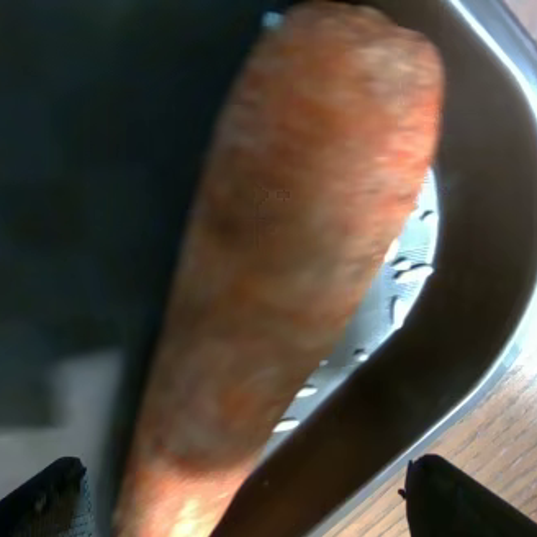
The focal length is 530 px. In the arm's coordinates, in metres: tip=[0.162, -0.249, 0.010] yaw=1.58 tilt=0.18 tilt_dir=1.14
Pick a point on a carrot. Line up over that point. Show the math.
Carrot: at (326, 130)
Going straight down, the gripper lands at: (238, 484)
Error right in the image ≈ 0.010 m
Error up in the image ≈ 0.063 m
Image right, in the arm's axes = (cos(yaw), sin(yaw)) = (cos(1.58), sin(1.58)) = (-0.009, 1.000)
Image up, in the arm's axes = (-sin(yaw), cos(yaw)) = (-1.000, -0.009)
Move = error right * image right + error up * image up = 0.010 * (-0.009, 1.000) + 0.063 * (-1.000, -0.009) = (-0.063, 0.009) m
New position = tip + move = (0.162, -0.249) + (-0.063, 0.009) = (0.099, -0.240) m
Distance to move = sqrt((-0.063)^2 + 0.009^2) = 0.064 m
Lined up before moving (within 0.02 m)? 0.064 >= 0.02, so no
